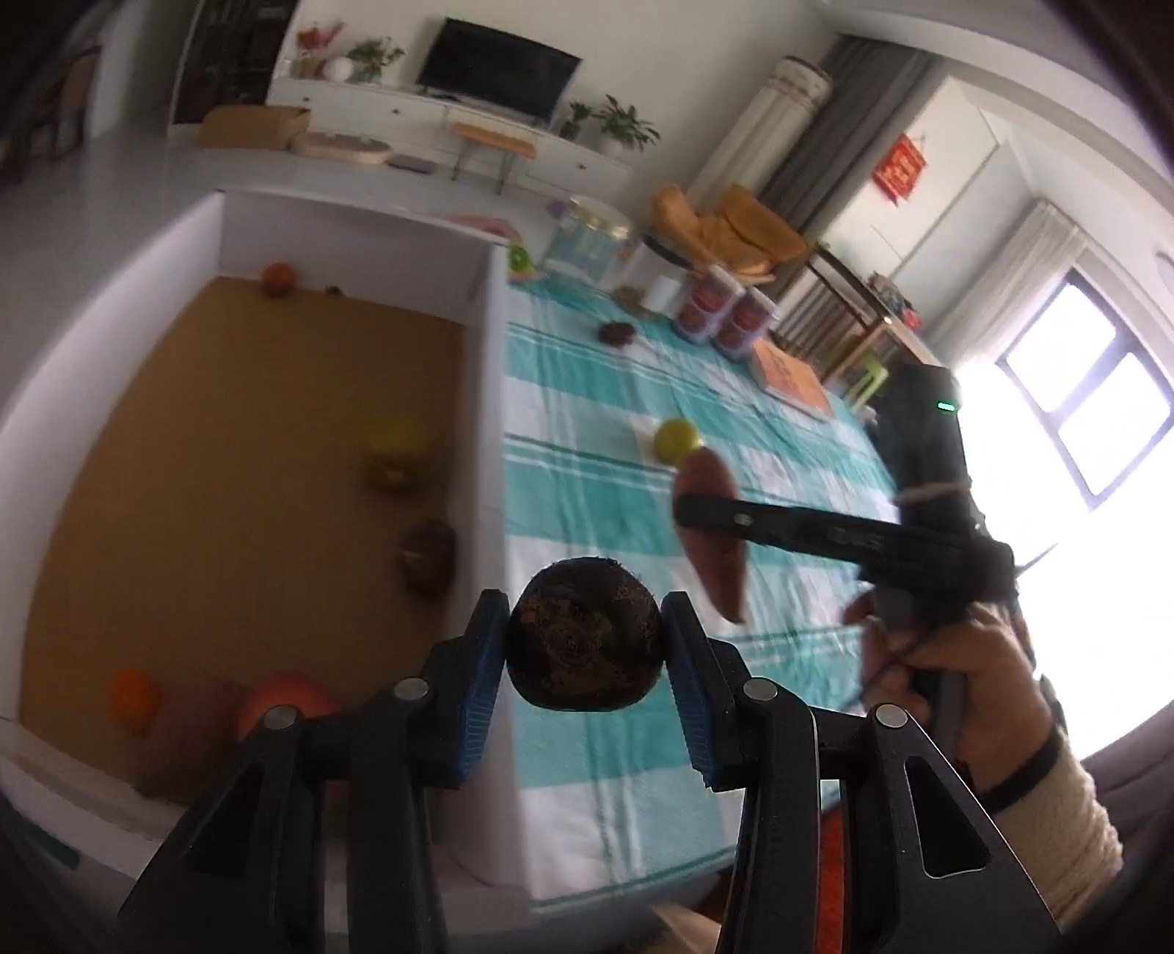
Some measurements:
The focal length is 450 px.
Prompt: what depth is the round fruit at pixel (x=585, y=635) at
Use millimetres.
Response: Approximately 103 millimetres

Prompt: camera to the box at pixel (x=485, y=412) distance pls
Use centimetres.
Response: Approximately 24.0 centimetres

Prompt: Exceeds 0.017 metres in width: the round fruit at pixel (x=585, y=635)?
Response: Yes

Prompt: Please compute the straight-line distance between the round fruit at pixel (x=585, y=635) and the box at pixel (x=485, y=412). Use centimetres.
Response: Approximately 16.5 centimetres

